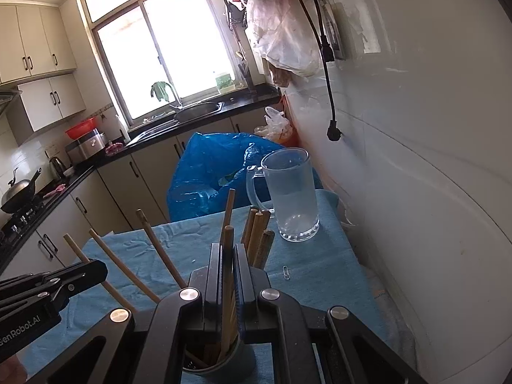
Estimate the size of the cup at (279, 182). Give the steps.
Physical span ~ 16.5 cm
Edge pixels: (275, 150), (287, 240)
Span in pixels = sqrt((287 - 275)**2 + (240 - 150)**2) = 91 px
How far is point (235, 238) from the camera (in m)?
0.443
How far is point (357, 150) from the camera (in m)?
0.443
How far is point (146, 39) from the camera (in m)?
1.585
